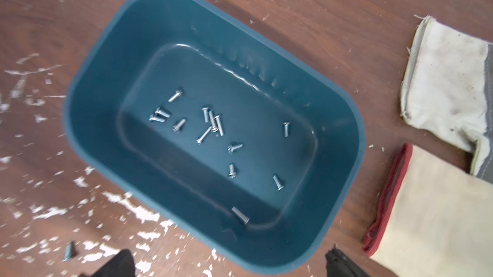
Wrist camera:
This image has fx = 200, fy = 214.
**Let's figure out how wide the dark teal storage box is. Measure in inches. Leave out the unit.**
6.5

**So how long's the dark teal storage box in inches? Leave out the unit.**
9.5

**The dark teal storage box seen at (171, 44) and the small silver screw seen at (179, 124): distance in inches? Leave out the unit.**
3.5

